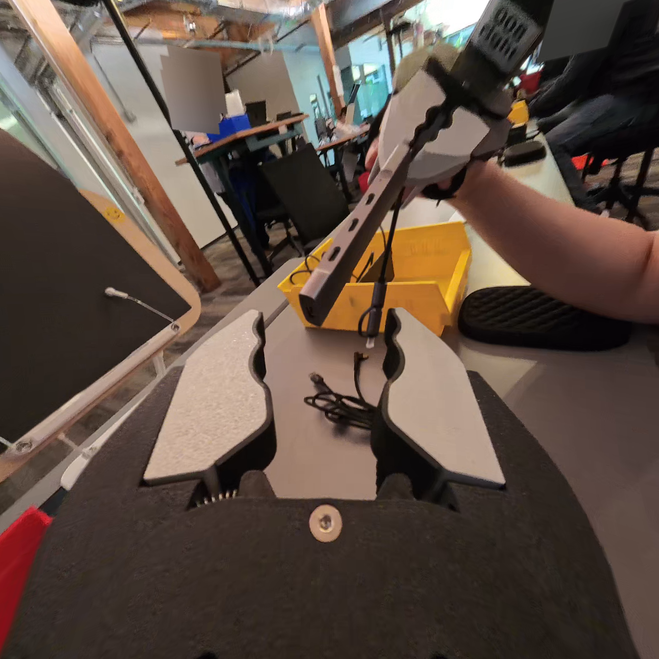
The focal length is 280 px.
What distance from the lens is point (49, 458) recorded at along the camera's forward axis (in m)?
1.658

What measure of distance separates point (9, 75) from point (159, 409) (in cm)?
471.8

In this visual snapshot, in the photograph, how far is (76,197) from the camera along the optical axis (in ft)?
1.220

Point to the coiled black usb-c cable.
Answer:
(342, 406)

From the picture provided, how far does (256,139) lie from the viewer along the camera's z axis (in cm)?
224.3

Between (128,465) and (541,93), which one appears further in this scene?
(541,93)

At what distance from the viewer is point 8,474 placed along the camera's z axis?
10.74 inches

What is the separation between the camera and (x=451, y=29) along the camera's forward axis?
187.64 inches

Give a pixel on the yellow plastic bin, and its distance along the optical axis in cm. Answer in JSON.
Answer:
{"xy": [428, 296], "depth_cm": 37.3}

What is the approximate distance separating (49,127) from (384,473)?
4.640 m

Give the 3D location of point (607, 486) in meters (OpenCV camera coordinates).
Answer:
(0.226, 0.128, 0.225)

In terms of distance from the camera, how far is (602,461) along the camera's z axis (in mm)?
239

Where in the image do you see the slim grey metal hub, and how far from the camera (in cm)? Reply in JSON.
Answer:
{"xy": [353, 246], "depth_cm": 11.2}

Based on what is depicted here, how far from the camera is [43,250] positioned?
334mm

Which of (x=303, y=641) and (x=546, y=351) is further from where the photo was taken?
(x=546, y=351)

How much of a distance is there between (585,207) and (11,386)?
4.464ft

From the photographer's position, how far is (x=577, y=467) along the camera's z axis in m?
0.241

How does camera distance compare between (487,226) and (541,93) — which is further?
(541,93)

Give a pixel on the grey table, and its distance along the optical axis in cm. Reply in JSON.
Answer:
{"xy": [534, 410], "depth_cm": 29.2}

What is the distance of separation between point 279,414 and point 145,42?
6297 mm

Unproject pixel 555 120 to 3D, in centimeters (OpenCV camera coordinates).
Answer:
(127.3, -117.9, 155.8)
